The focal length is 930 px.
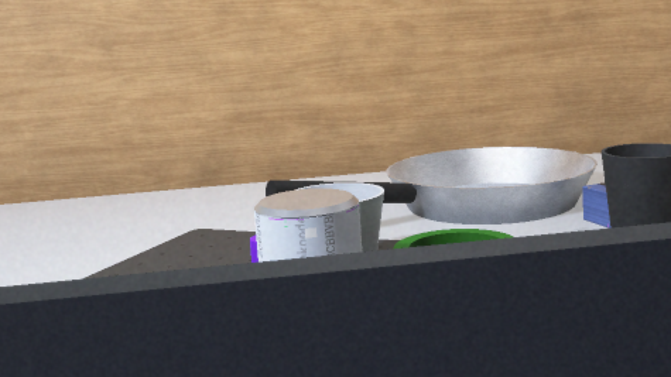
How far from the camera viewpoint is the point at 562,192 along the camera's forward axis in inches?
38.25

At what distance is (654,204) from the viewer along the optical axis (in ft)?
2.484

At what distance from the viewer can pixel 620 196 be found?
0.769 metres

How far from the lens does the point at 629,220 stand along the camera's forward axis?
770 millimetres

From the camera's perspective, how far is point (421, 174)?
1.138 meters

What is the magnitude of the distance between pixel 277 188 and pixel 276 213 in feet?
0.899

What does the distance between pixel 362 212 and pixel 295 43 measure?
1.917ft

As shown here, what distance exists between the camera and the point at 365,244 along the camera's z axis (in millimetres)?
803

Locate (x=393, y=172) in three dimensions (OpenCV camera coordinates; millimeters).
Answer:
(68, -18, 1085)

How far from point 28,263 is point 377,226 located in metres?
0.381

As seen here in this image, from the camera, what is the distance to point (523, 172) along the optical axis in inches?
45.14

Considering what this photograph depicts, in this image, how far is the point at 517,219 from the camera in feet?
3.192

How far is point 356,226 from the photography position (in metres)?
0.646

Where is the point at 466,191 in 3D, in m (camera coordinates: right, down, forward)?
(0.136, 0.003, 0.954)

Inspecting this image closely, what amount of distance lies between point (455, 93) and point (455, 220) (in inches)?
16.16

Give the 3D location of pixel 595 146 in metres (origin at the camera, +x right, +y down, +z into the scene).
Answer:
(0.395, -0.064, 1.393)
